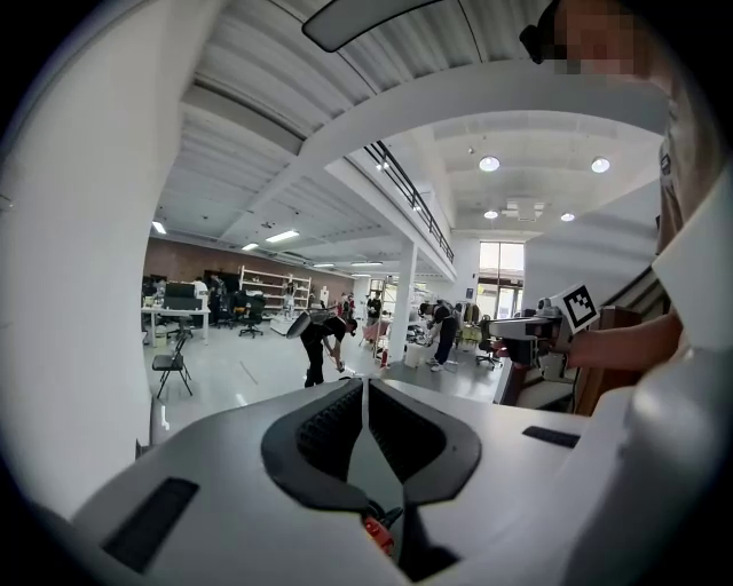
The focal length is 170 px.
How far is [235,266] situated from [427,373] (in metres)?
6.325

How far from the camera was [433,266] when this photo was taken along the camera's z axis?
15.950 ft

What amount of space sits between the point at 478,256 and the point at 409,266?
18.133 feet

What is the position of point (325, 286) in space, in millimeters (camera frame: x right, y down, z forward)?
(-1573, -249, 6619)

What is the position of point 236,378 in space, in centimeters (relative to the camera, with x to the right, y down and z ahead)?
(-203.4, 134.1, 217.3)

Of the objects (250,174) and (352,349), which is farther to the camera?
(352,349)

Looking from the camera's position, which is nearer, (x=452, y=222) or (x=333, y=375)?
(x=333, y=375)

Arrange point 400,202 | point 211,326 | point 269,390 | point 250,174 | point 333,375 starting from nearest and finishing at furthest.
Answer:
point 250,174
point 269,390
point 400,202
point 333,375
point 211,326

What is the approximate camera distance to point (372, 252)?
5331 millimetres

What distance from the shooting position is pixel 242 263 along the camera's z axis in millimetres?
5105

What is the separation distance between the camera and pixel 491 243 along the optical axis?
6549 millimetres

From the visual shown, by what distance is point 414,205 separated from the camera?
3580mm

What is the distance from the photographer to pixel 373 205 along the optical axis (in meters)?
2.115

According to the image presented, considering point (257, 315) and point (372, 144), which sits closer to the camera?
point (372, 144)

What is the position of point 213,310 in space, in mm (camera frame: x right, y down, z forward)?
(-4640, 539, 4238)

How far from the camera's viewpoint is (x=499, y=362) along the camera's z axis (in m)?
3.227

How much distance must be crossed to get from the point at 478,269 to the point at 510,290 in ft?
5.352

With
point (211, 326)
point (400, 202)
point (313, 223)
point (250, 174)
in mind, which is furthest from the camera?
point (211, 326)

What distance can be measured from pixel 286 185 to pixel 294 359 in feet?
10.496

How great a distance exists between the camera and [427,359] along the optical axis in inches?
136.31

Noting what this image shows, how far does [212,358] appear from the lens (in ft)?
8.179

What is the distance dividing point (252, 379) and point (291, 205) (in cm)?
295.8

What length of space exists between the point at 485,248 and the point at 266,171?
8269 millimetres
